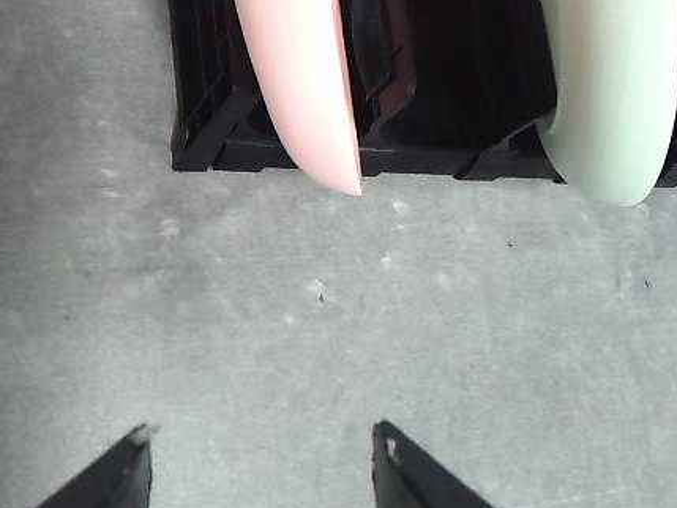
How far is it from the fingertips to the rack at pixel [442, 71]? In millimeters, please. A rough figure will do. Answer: 308 millimeters
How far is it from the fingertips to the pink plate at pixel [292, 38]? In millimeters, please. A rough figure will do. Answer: 140 millimeters
